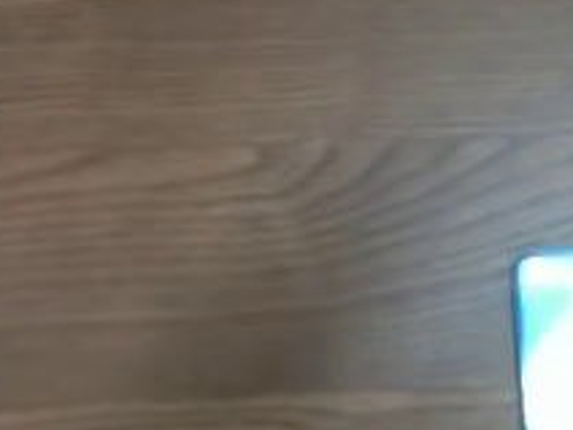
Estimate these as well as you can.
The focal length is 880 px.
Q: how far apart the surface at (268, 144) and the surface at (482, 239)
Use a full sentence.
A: The distance of the surface at (268, 144) from the surface at (482, 239) is about 0.117 metres.
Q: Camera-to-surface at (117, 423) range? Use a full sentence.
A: The depth of the surface at (117, 423) is 0.448 metres.
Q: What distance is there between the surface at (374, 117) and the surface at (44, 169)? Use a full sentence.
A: The straight-line distance between the surface at (374, 117) and the surface at (44, 169) is 0.164 metres.
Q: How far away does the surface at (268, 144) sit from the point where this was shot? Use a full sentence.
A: From the lens, the surface at (268, 144) is about 0.458 metres away.
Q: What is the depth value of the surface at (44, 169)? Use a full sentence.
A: Seen from the camera, the surface at (44, 169) lies at a depth of 0.475 metres.
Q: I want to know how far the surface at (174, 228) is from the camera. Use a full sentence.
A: The depth of the surface at (174, 228) is 0.459 metres.
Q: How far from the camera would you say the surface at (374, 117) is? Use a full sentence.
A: The distance from the camera to the surface at (374, 117) is 0.451 metres.
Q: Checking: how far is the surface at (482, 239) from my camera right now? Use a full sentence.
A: The camera is separated from the surface at (482, 239) by 0.432 metres.
